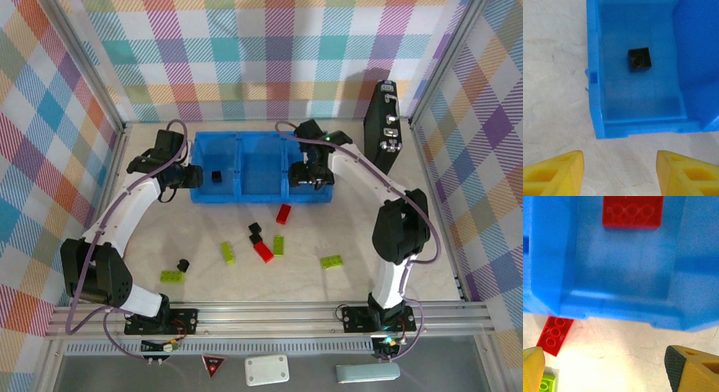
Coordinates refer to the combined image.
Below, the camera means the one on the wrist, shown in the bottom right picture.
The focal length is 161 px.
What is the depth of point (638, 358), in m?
0.23
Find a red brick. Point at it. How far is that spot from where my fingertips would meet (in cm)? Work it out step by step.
Where the fingertips would meet: pixel (604, 355), depth ≈ 9.3 cm
Red brick: pixel (555, 335), depth ≈ 21.2 cm
Ahead = object depth - fingertip depth = 21.2 - 9.3 = 11.9 cm
Right of the fingertips ≈ -6.4 cm
Down from the fingertips ≈ 2.0 cm
Total distance = √(ahead² + right² + down²) = √(11.9² + (-6.4)² + 2.0²) = 13.7 cm
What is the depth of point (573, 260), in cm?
20.4
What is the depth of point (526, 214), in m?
0.10
